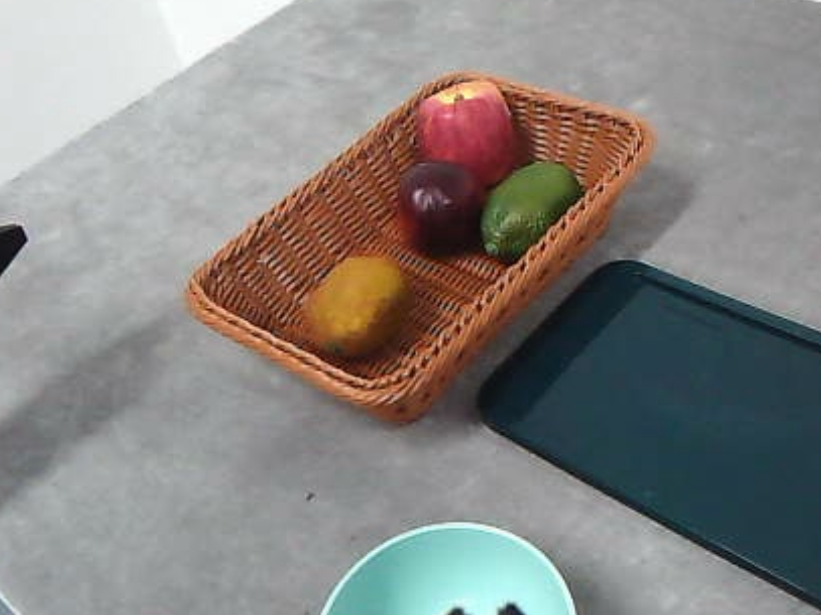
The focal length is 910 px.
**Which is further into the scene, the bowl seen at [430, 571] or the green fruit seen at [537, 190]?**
The green fruit

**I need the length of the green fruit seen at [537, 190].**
74 mm

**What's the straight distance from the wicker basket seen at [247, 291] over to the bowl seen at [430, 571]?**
254 mm

